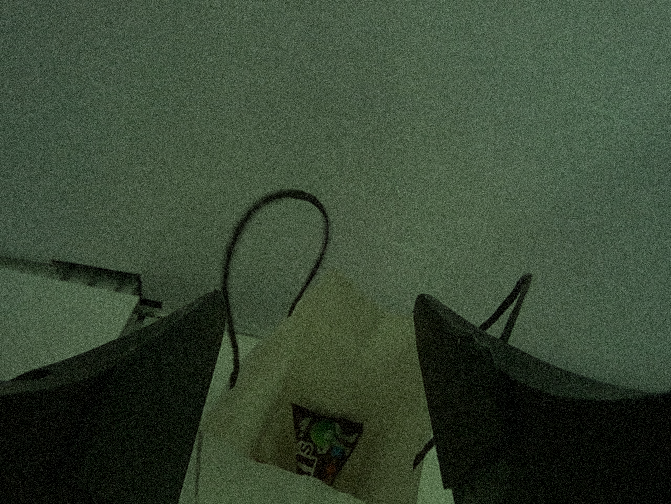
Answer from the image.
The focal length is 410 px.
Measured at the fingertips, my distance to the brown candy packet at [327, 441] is 21.3 centimeters.
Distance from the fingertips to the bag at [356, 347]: 13.4 centimeters.
